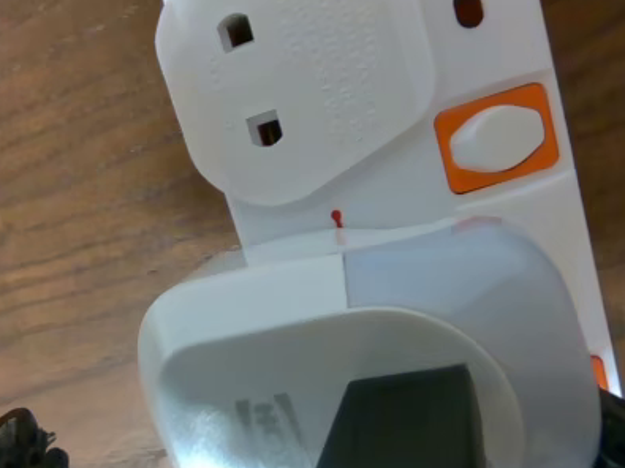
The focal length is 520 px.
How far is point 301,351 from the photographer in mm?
71

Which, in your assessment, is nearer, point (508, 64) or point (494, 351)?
point (494, 351)

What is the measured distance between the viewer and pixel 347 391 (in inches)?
2.67

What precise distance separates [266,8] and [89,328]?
10.4 cm

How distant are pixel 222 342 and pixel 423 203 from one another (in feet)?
0.151

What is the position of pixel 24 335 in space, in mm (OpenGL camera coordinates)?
(-89, -31, -149)

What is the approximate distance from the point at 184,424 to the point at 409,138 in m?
0.062

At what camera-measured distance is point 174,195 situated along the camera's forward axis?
13.3 cm

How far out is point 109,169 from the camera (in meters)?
0.134

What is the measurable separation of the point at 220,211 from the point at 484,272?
7.7 centimetres

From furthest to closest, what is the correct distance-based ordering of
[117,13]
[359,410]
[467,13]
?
1. [117,13]
2. [467,13]
3. [359,410]

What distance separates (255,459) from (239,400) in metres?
0.010

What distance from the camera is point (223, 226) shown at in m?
0.132

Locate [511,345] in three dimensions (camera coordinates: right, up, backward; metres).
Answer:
(0.026, -0.015, -0.069)

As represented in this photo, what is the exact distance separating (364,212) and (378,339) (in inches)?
1.38

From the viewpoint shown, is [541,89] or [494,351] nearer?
[494,351]

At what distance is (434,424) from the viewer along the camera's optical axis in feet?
0.183

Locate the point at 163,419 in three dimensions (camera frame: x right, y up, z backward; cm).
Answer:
(-2.5, -3.1, -8.3)

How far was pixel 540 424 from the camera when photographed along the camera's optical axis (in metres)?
0.069

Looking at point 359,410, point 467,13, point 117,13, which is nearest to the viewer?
point 359,410

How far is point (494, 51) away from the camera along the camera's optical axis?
3.65 inches

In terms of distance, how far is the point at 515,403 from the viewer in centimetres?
6.8

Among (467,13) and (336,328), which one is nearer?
(336,328)
